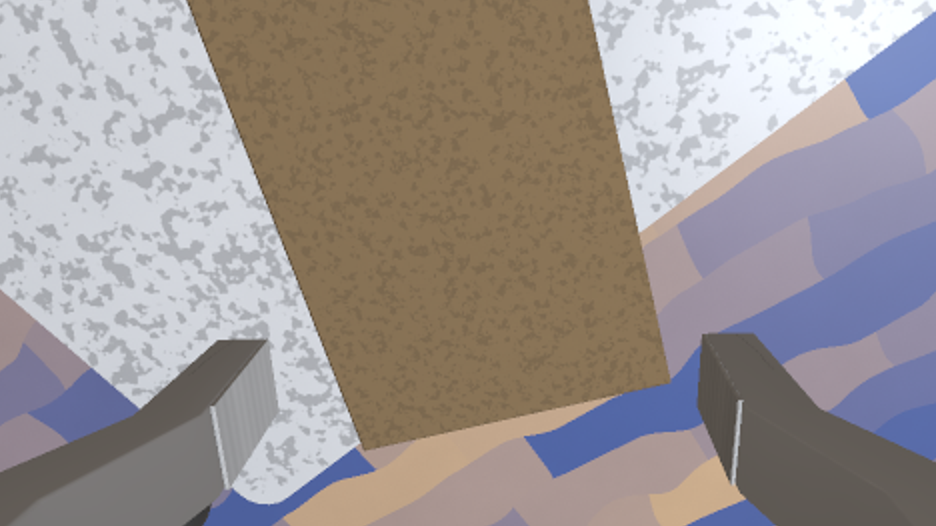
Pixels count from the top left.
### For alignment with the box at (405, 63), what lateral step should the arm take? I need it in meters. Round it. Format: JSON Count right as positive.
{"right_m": -0.02}

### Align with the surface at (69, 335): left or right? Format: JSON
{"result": "left"}

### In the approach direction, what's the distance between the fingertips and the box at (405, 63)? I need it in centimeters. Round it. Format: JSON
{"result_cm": 3}

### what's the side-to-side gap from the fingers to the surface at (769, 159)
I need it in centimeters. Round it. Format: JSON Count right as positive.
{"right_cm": 9}

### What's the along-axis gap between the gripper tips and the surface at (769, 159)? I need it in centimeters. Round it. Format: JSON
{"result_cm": 10}

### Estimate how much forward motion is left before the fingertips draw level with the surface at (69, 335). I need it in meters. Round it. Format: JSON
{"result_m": 0.09}

